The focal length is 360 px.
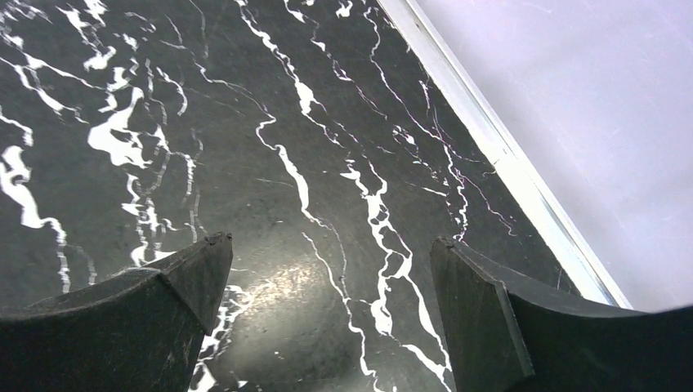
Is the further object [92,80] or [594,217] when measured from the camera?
[594,217]

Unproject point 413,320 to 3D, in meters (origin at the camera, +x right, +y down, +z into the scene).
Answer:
(0.041, 0.075, 0.219)

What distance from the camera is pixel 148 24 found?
252 mm

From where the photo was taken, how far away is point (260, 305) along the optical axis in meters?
0.200

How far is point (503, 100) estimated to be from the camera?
12.64 inches

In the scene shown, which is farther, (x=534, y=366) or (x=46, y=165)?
(x=46, y=165)

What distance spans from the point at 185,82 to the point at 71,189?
0.321ft

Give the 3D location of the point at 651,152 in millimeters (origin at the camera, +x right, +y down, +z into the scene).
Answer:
(211, -33, 243)

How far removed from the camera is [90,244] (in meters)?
0.190

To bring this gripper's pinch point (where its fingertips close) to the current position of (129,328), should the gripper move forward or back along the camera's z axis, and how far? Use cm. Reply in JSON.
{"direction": "back", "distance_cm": 7.1}

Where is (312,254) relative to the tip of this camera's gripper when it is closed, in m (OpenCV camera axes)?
(-0.013, 0.016, 0.069)

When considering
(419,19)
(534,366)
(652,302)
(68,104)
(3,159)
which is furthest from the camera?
(419,19)

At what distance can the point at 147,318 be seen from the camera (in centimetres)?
8.6

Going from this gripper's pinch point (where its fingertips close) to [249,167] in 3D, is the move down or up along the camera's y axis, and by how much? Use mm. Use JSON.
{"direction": "up", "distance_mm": 38}

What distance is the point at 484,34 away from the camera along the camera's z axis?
0.317 m

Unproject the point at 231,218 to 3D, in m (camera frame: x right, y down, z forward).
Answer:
(-0.070, 0.011, 0.214)

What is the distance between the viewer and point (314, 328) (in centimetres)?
20.2

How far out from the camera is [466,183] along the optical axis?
26.9 centimetres

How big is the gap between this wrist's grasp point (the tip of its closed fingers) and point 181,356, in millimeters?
68

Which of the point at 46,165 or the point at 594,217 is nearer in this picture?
the point at 46,165

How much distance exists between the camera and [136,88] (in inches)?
9.11

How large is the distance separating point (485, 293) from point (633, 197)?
9.88 inches

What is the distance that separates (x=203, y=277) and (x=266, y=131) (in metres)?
0.144

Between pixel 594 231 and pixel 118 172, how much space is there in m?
0.353

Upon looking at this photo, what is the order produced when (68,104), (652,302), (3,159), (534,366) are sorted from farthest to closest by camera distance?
1. (652,302)
2. (68,104)
3. (3,159)
4. (534,366)

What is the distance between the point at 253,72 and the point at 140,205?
0.123m

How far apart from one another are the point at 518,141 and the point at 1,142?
1.216 ft
